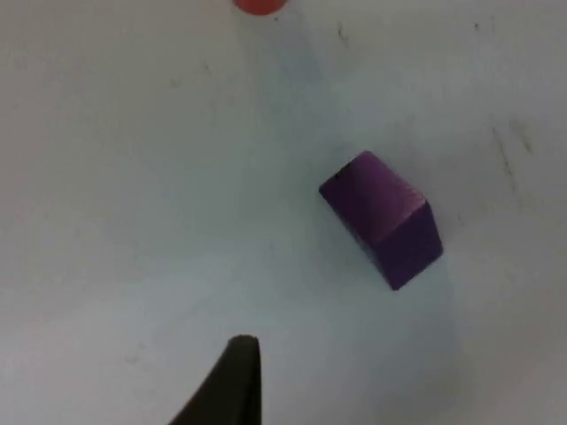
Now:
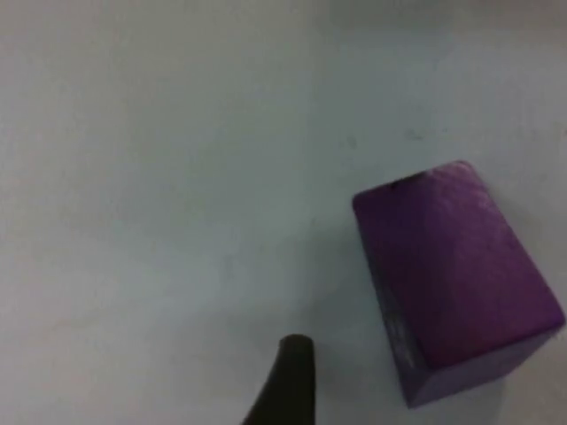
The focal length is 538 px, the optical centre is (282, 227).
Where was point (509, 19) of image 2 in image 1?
[365, 73]
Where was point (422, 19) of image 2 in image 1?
[322, 92]
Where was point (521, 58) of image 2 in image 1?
[380, 88]
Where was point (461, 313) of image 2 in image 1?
[385, 213]
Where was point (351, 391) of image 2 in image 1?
[369, 288]
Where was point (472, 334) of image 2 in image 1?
[392, 219]
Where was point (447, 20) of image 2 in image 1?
[335, 87]
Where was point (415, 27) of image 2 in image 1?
[320, 96]
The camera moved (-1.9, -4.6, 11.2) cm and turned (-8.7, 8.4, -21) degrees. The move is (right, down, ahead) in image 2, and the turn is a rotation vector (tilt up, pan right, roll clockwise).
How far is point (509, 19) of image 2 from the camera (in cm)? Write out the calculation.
In image 1: (365, 73)
Lens distortion: small
With the camera's turn undone = (365, 73) rotated by (8.7, -8.4, 21) degrees = (356, 14)
Parallax in x = 356 - 509 = -153 px
Pixels from centre = 356 - 282 = 74 px
Depth = (focal length * move right - pixels from centre * move ahead) / parallax = (538 * (-1.9) - 74 * 11.2) / (-153) = (-1022.2 - 828.8) / (-153) = -1851 / (-153) = 12.1 cm
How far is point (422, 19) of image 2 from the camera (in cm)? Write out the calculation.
In image 1: (322, 92)
Lens distortion: small
With the camera's turn undone = (322, 92) rotated by (8.7, -8.4, 21) degrees = (308, 14)
Parallax in x = 308 - 422 = -114 px
Pixels from centre = 308 - 282 = 26 px
Depth = (focal length * move right - pixels from centre * move ahead) / parallax = (538 * (-1.9) - 26 * 11.2) / (-114) = (-1022.2 - 291.2) / (-114) = -1313.4 / (-114) = 11.5 cm
